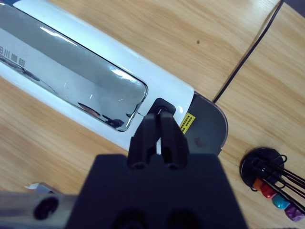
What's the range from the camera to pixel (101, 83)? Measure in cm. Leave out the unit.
12.2
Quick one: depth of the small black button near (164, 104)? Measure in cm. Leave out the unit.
12.6
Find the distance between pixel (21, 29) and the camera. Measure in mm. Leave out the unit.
118
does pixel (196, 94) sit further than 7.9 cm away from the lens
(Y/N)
Y
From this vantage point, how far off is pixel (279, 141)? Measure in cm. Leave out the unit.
35.0
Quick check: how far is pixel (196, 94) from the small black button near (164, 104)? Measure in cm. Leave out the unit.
6.6
